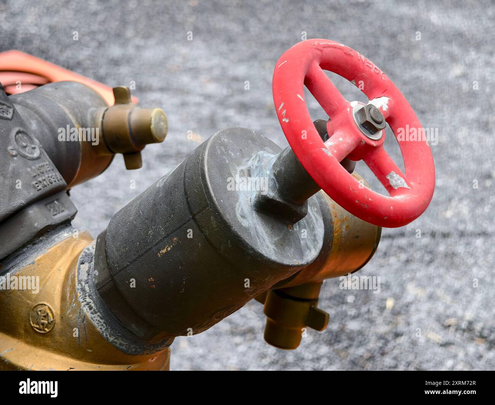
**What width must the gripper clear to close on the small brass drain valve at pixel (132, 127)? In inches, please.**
About 2.0 in.

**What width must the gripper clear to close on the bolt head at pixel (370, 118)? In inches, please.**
About 0.7 in.

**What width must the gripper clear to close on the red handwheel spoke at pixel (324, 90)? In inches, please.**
About 0.5 in.

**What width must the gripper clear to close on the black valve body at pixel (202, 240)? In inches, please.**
About 3.4 in.

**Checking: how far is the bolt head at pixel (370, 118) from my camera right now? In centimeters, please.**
Looks like 48.2 cm.

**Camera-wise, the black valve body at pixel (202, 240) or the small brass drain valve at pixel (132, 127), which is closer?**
That's the black valve body.

